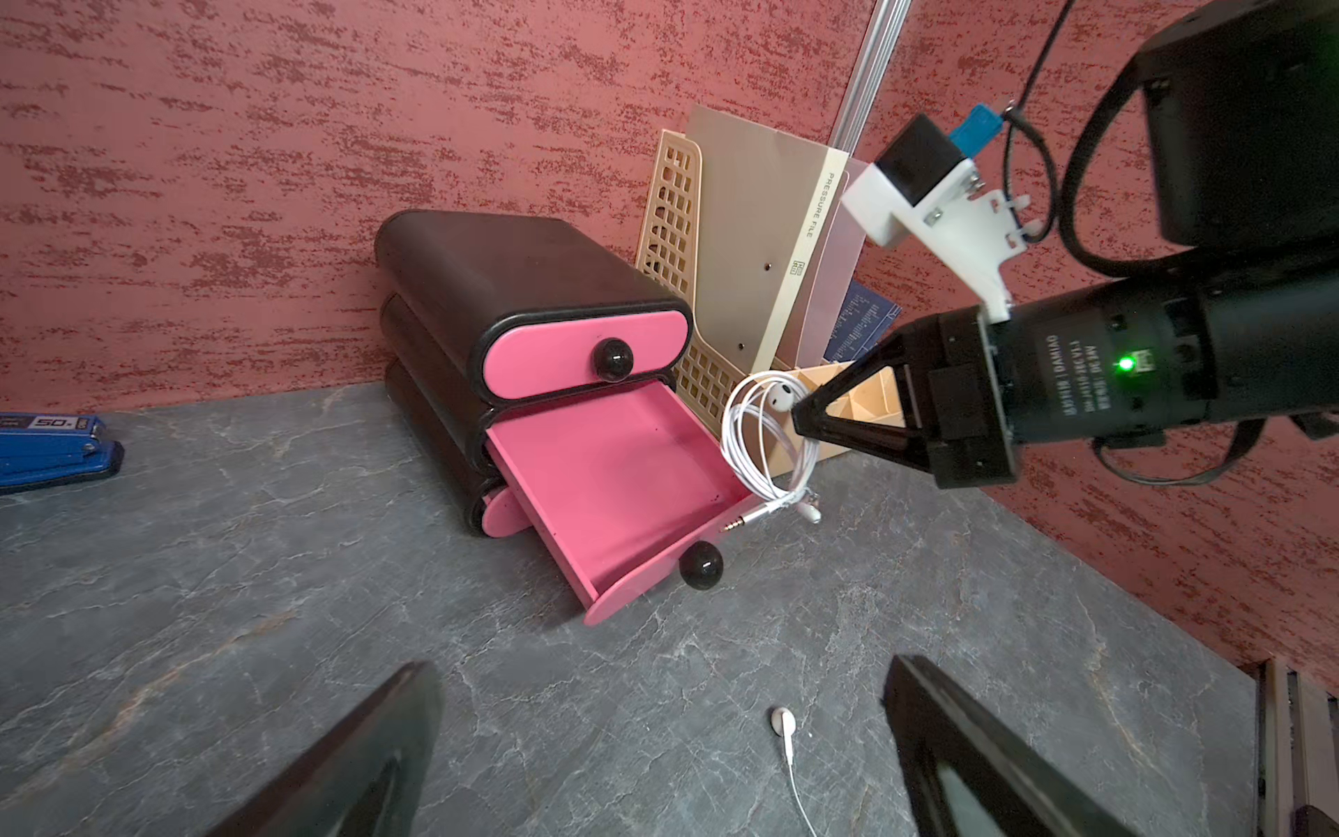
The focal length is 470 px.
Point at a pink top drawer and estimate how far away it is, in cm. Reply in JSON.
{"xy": [537, 361], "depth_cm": 31.4}
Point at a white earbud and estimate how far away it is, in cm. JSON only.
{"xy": [783, 719], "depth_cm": 31.1}
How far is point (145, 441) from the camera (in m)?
0.374
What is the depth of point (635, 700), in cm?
31.0
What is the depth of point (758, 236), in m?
0.495
